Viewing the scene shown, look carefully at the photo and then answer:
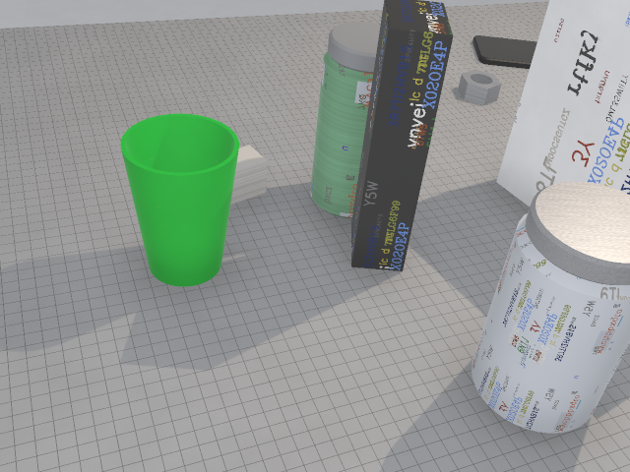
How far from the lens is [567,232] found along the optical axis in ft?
1.179

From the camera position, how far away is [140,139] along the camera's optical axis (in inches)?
18.75

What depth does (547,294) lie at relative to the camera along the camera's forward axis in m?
0.366

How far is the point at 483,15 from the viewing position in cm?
96.3

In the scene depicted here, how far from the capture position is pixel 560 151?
22.37 inches

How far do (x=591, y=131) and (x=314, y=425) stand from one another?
30.9 centimetres

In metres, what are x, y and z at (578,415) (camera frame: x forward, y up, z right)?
(0.415, -0.107, 0.156)

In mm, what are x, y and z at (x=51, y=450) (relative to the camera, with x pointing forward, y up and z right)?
(396, -117, -143)

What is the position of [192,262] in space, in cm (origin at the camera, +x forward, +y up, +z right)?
(48.8, -1.8, -8.3)

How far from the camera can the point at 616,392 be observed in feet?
1.505

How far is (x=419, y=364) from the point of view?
18.30 inches

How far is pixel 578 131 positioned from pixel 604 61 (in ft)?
0.195

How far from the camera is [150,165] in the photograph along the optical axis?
0.493 metres

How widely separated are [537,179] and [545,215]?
9.49 inches

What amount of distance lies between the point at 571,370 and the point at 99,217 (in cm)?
36.0

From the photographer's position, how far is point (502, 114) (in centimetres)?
74.5
